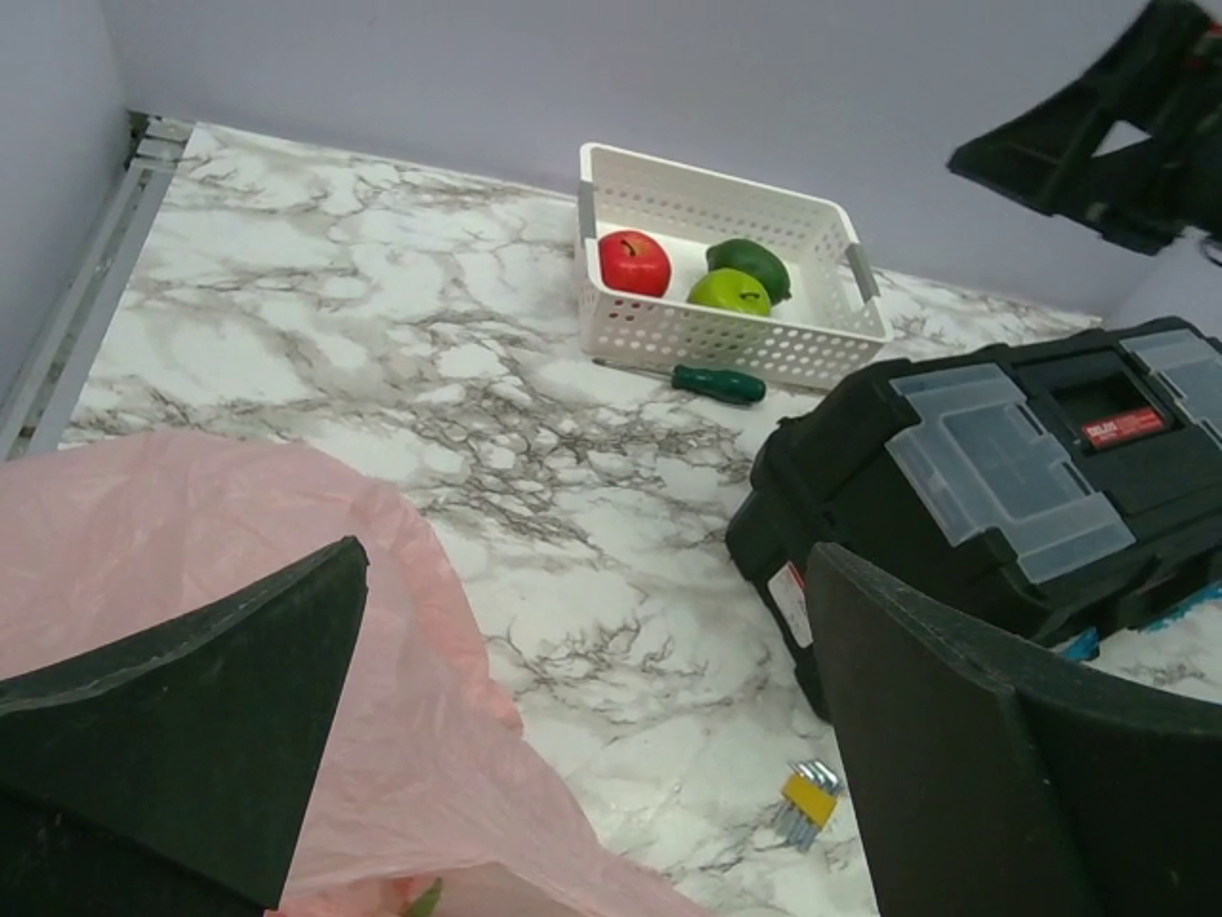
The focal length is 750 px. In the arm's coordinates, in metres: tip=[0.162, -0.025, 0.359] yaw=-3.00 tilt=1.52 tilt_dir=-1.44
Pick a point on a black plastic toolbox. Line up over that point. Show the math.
Black plastic toolbox: pixel (993, 480)
Spot straight below the gripper: (420, 858)
Error right in the image ≈ 0.275 m
Error up in the image ≈ 0.175 m
Image right, in the arm's axes = (cos(yaw), sin(yaw)) = (cos(-3.00), sin(-3.00)) = (-0.990, -0.141)
Image up, in the arm's axes = (-sin(yaw), cos(yaw)) = (0.141, -0.990)
Move = error right × image right + error up × image up = 0.275 × (-0.990, -0.141) + 0.175 × (0.141, -0.990) = (-0.248, -0.212) m
Target = tip + move = (0.162, -0.025) + (-0.248, -0.212) = (-0.086, -0.237) m
Distance to move = √((-0.248)² + (-0.212)²) = 0.326 m
Lined up to begin with (within 0.02 m)? 0.326 ≥ 0.02, so no
